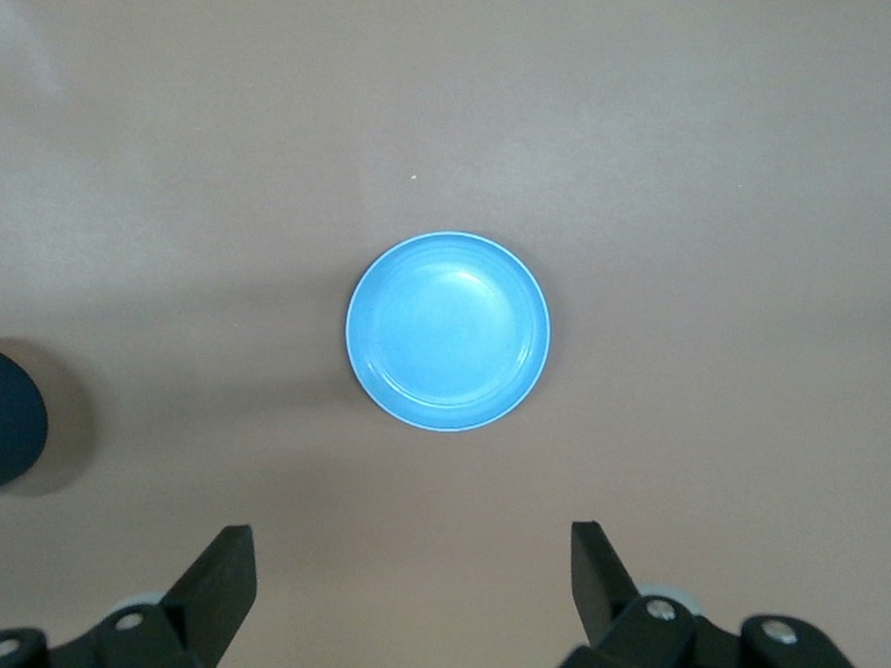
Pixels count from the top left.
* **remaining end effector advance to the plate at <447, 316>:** 38 cm.
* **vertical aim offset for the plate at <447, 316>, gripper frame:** Up: 4 cm.
